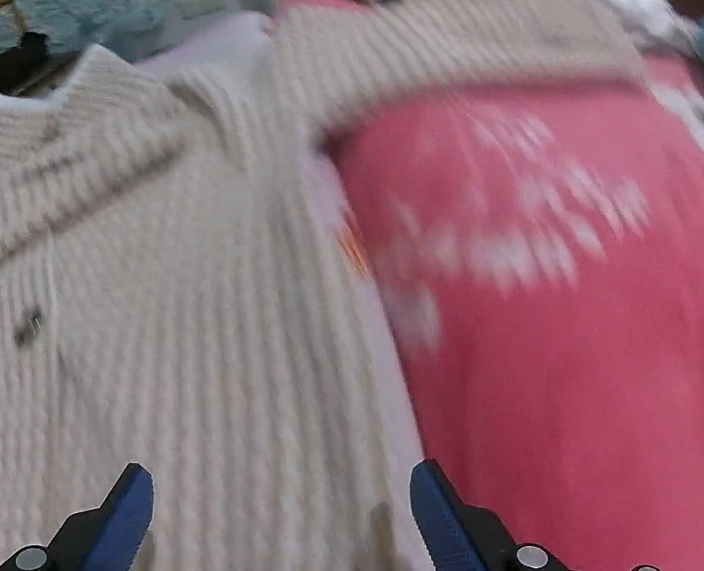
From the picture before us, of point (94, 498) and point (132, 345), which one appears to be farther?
point (132, 345)

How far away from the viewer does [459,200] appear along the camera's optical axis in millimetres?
219

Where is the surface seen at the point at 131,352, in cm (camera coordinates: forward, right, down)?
(18.9, -10.3, 2.9)

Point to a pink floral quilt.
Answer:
(629,318)

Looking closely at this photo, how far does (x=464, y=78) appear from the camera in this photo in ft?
0.998

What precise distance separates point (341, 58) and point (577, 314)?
0.852 ft

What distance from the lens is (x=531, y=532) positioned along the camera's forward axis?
0.129 meters

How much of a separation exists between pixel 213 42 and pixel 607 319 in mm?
509

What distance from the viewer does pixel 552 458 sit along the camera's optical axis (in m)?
0.139

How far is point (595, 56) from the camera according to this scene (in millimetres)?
337

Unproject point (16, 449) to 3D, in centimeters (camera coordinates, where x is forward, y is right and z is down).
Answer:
(15.6, -15.9, 7.2)

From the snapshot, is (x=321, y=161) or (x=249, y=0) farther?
(x=249, y=0)

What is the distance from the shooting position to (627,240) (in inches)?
7.51

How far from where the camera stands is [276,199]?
0.780 ft

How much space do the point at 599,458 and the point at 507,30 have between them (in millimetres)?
367

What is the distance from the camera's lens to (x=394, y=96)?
29.4cm

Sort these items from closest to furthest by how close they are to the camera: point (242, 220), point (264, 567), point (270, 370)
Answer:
point (264, 567)
point (270, 370)
point (242, 220)

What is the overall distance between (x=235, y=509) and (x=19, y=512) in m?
0.108
